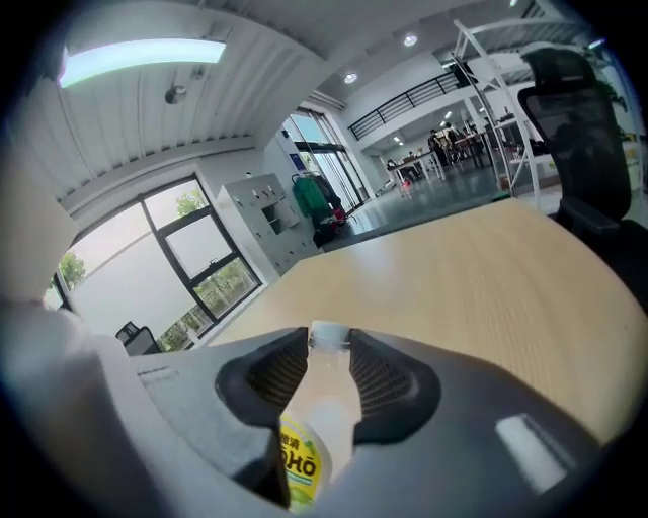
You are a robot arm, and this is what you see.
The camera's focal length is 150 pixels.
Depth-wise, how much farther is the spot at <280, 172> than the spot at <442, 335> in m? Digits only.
2.49
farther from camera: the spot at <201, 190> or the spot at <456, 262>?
spot at <201, 190>
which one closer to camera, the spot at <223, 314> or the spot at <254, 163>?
spot at <223, 314>
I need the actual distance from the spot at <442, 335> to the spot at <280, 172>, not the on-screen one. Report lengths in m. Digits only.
3.22
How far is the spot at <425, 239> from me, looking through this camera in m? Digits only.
0.38
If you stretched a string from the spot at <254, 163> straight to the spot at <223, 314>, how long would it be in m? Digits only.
2.50
